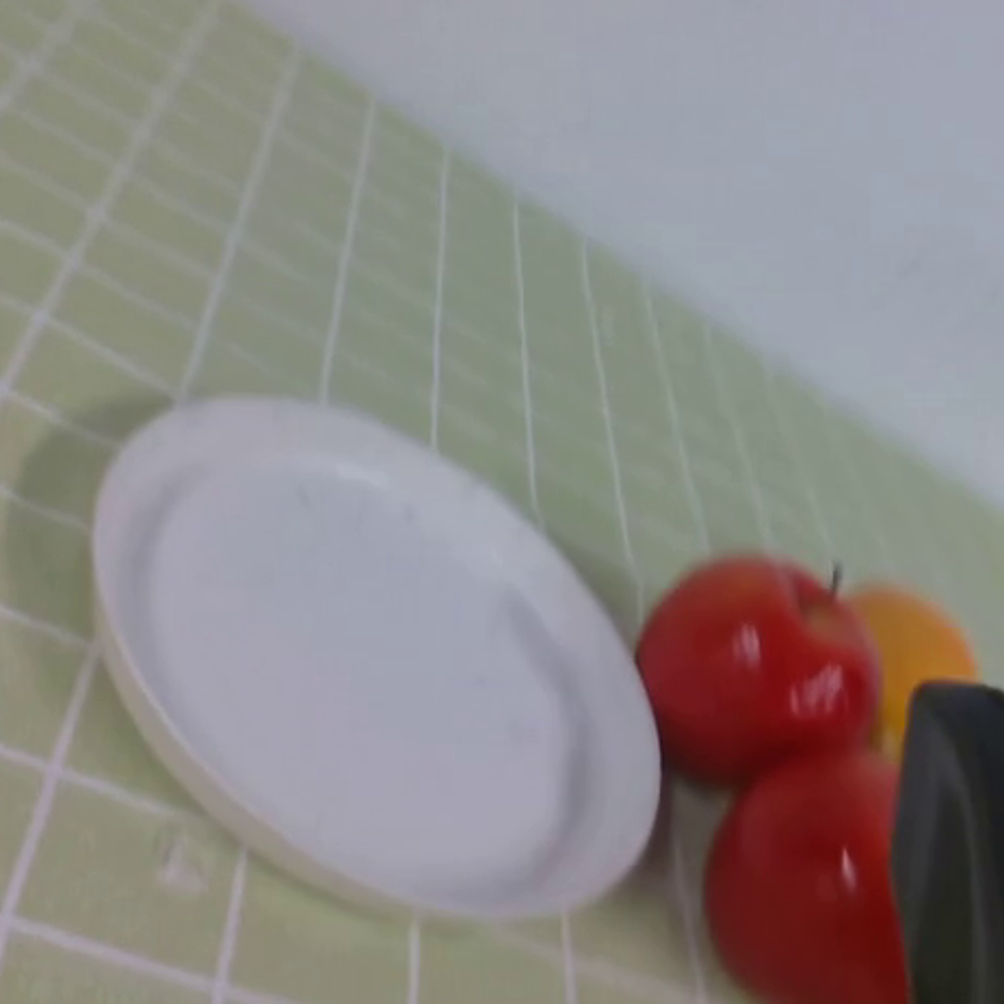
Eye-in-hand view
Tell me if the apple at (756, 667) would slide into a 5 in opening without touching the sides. Yep
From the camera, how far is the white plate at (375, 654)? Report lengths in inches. Close to 15.0 in.
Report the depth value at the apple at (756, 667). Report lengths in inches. Roughly 15.8 in.
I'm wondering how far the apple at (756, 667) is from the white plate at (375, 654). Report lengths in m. Best guess: 0.116 m.
